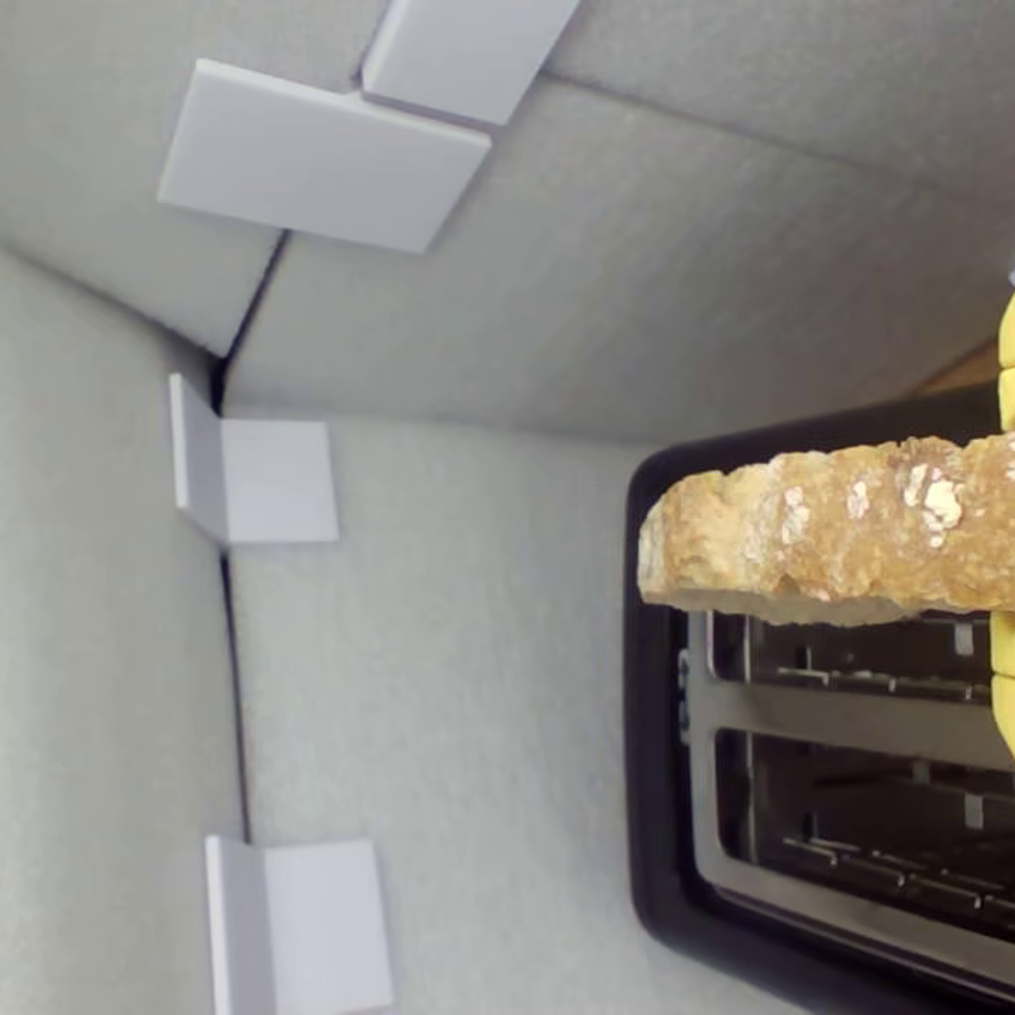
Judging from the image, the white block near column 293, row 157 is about 122 millimeters long.
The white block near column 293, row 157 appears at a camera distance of 433 millimeters.
